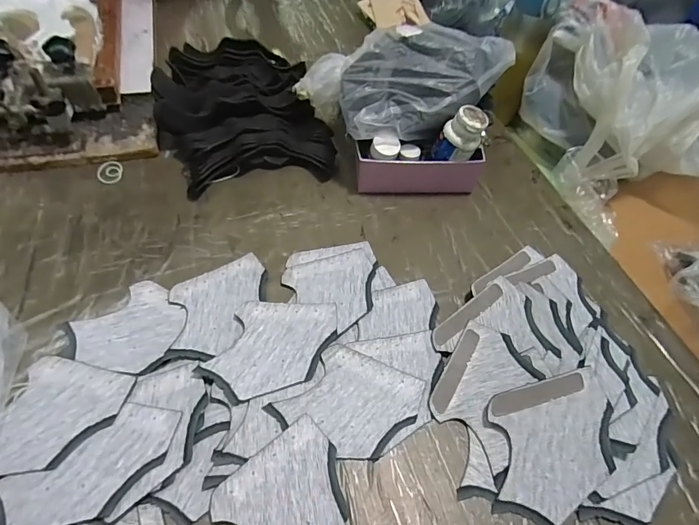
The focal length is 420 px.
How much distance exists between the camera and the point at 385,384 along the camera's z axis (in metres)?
0.416

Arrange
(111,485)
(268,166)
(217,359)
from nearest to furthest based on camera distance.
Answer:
(111,485), (217,359), (268,166)

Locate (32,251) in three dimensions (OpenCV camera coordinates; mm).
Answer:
(-370, -13, 492)

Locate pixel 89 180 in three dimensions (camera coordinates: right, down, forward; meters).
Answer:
(-0.349, -0.110, 0.565)

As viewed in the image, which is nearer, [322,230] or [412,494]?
[412,494]

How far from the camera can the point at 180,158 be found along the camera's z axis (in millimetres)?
603

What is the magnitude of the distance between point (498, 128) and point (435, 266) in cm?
30.2

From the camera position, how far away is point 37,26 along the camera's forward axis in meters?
0.703

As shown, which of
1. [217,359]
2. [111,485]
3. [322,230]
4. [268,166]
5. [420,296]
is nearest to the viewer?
[111,485]

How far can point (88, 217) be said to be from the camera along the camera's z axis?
0.528 metres

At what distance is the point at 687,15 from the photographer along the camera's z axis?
134.3cm

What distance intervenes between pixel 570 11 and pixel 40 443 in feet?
2.697

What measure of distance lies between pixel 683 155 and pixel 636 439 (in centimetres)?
43.0

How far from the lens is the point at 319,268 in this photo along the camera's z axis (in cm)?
50.0

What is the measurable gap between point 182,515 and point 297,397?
0.129m

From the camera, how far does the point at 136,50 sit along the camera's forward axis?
70.9 centimetres

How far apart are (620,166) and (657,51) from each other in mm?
259

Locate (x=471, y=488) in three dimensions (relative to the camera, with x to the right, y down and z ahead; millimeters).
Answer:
(107, 199, 370)

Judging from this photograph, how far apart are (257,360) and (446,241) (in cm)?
27.8

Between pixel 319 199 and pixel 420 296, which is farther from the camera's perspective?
pixel 319 199

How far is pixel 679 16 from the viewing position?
134.9 centimetres

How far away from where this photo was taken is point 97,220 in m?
0.527

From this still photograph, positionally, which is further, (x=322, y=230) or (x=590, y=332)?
(x=322, y=230)
